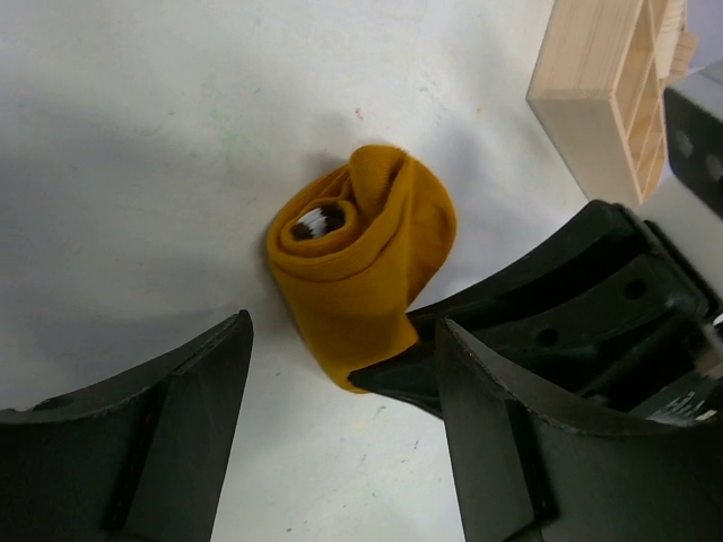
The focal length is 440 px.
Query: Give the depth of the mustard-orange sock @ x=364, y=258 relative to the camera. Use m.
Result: ~0.147 m
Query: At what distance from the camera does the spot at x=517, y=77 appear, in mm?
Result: ~288 mm
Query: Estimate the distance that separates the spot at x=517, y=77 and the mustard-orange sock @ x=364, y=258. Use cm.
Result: ~21.3 cm
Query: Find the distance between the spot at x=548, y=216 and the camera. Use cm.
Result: ~40.1 cm
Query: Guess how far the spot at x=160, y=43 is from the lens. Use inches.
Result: ~4.7 in
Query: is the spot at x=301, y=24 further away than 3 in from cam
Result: yes
